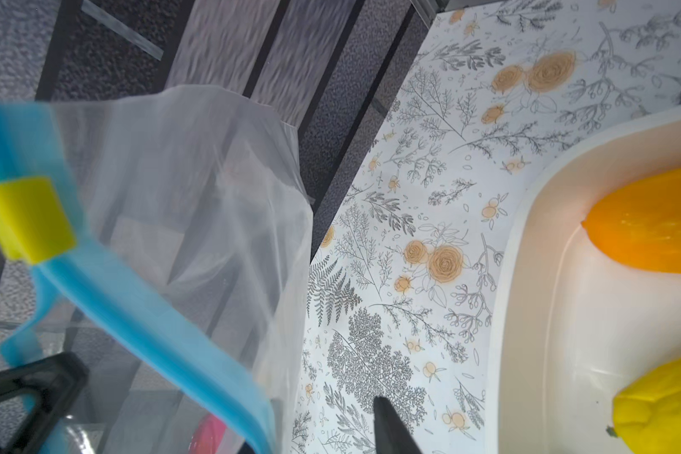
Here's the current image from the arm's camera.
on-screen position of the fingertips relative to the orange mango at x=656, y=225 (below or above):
Below.
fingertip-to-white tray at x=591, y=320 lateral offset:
Right 20.3 cm.
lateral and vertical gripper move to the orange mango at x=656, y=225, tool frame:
Right 19.6 cm, then up 2.6 cm.
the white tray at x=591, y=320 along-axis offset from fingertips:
11.1 cm.
